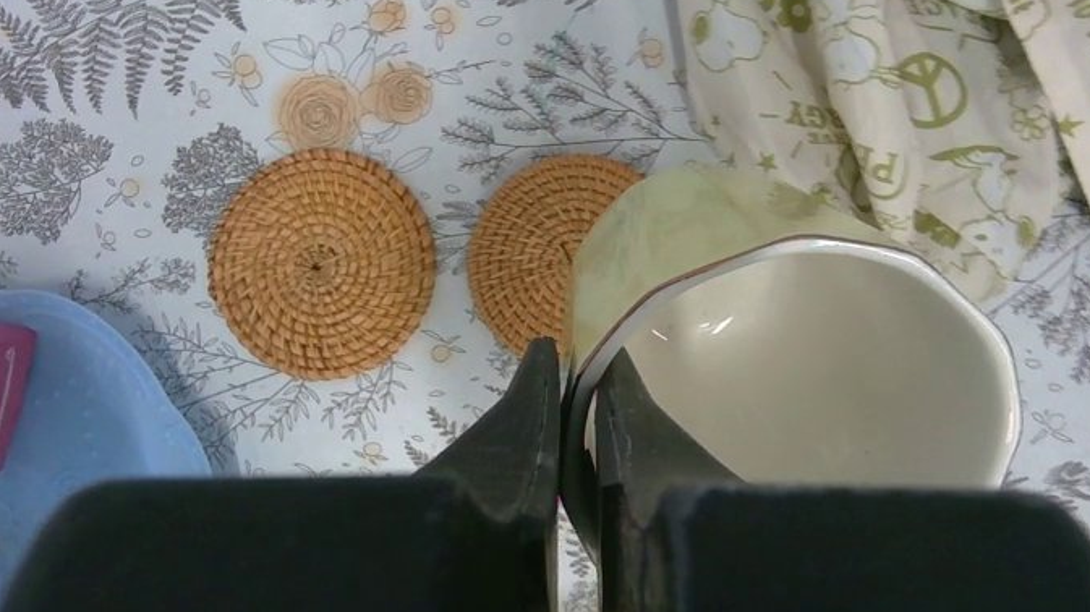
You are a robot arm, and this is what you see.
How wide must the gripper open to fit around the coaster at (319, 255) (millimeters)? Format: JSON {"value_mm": 107}
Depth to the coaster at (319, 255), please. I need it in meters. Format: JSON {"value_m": 0.327}
